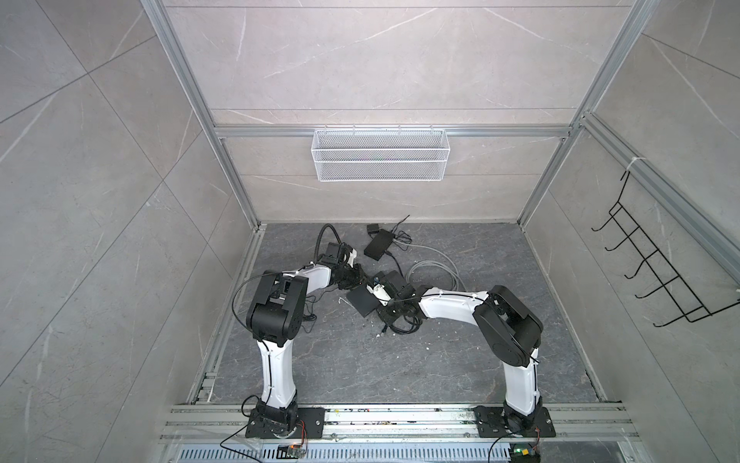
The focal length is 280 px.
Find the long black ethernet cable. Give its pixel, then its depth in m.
(386, 251), 1.124 m
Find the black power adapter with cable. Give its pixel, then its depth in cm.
(372, 228), 120.0 cm
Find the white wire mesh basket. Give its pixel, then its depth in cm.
(334, 160), 95.9 cm
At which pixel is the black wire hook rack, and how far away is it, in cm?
(693, 309), 59.2 cm
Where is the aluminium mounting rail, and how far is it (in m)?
(184, 423), 0.757 m
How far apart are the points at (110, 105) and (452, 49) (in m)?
0.830
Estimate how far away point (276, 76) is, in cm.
82.2
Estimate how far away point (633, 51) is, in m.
0.749
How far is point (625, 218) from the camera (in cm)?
75.6
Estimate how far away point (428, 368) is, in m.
0.844
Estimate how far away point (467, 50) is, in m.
0.774
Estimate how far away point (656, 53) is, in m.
0.688
